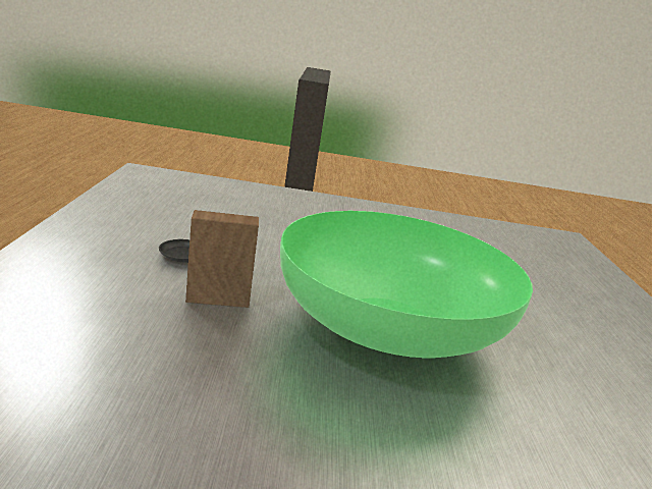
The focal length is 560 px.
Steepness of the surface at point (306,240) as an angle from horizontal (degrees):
69 degrees
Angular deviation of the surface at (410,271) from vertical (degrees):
56 degrees
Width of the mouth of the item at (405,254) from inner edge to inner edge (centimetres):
24 cm
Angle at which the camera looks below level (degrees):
22 degrees
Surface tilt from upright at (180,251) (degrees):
89 degrees
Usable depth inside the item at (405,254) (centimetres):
8 cm
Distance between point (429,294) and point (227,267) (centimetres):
23 cm
